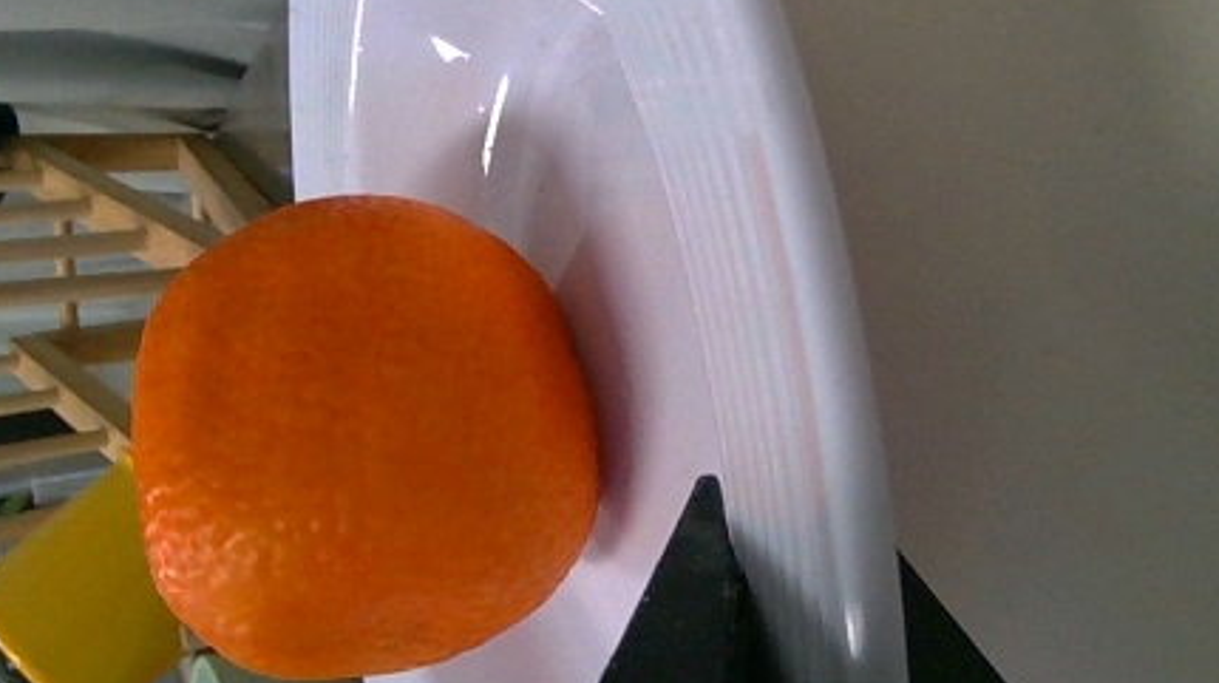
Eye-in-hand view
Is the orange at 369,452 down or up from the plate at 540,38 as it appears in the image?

down

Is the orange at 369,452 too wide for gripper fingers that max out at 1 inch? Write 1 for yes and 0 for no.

1

